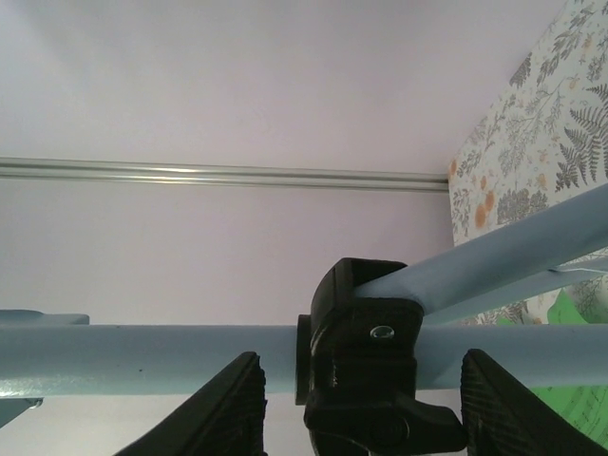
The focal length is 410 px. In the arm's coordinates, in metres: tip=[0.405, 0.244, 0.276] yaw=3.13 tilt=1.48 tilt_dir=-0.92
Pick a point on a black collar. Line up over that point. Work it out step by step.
Black collar: at (370, 370)
Spot straight below the gripper: (366, 376)
Offset right in the picture ≈ -0.003 m
Offset up in the picture ≈ 0.002 m
Picture right, in the arm's axes = (cos(yaw), sin(yaw)) = (cos(3.13), sin(3.13)) = (-1.000, 0.012)
Picture up, in the arm's axes = (-sin(yaw), cos(yaw)) = (-0.012, -1.000)
Move = offset right × picture right + offset up × picture up = -0.003 × (-1.000, 0.012) + 0.002 × (-0.012, -1.000) = (0.003, -0.002) m
Goal = tip + move = (0.405, 0.244) + (0.003, -0.002) = (0.408, 0.242) m
Length of the move = √(0.003² + (-0.002)²) = 0.004 m
Already lined up (within 0.02 m)? 0.004 < 0.02, so yes
